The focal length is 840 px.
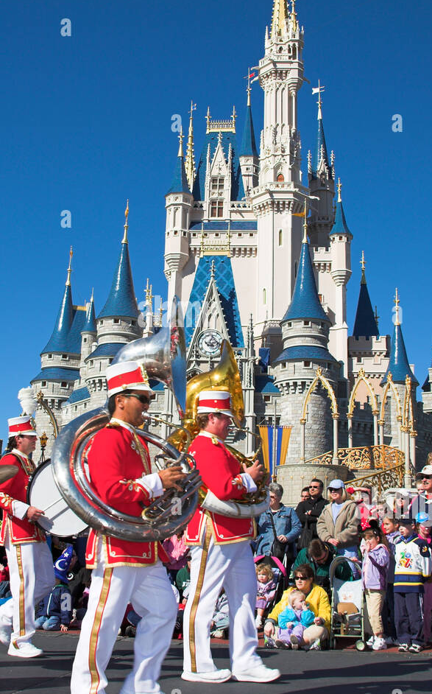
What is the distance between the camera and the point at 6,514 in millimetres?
6949

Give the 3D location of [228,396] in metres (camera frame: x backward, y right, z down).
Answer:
(-6.32, 0.09, 0.37)

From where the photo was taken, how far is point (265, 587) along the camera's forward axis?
9.27 metres

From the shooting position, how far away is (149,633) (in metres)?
4.97

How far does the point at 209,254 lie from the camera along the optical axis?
184 ft

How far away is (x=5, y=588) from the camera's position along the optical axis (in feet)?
31.9

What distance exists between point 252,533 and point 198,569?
48 cm

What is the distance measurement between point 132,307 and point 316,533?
140 ft

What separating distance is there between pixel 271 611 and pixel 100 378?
134 feet

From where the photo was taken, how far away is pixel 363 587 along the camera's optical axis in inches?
343

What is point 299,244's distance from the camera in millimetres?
54768

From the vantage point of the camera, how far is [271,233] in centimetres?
5409

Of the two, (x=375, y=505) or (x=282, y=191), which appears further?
(x=282, y=191)

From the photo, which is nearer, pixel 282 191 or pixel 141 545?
pixel 141 545

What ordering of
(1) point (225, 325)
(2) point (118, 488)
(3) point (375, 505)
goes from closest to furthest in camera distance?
(2) point (118, 488)
(3) point (375, 505)
(1) point (225, 325)

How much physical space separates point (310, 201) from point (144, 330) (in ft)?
49.2

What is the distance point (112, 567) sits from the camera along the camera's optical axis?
4906 mm

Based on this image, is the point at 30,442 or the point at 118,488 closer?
the point at 118,488

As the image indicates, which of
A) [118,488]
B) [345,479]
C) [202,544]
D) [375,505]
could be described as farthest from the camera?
[345,479]

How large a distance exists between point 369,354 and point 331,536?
1715 inches

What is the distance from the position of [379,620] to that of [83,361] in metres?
46.4

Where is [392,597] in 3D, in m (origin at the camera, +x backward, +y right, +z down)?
(-9.06, 1.88, 2.67)

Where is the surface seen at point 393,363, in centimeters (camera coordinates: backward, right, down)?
(-4911, 1023, 96)
